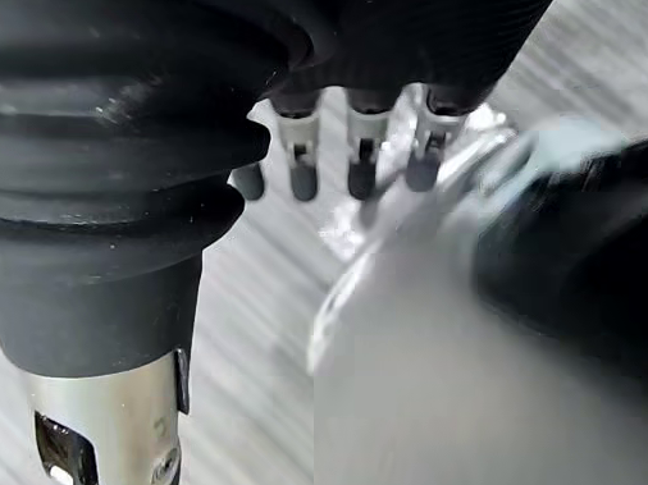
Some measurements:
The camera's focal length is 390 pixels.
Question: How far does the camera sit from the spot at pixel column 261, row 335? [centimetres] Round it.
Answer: Around 58 centimetres.

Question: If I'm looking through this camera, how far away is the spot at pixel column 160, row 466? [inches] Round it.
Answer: I'd say 3 inches.

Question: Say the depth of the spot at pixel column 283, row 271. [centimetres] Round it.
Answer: 57 centimetres.

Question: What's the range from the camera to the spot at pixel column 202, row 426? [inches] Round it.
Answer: About 24 inches.

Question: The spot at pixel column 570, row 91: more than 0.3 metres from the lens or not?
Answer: Yes

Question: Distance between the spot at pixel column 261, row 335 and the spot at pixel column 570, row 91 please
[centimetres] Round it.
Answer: Estimated: 54 centimetres.

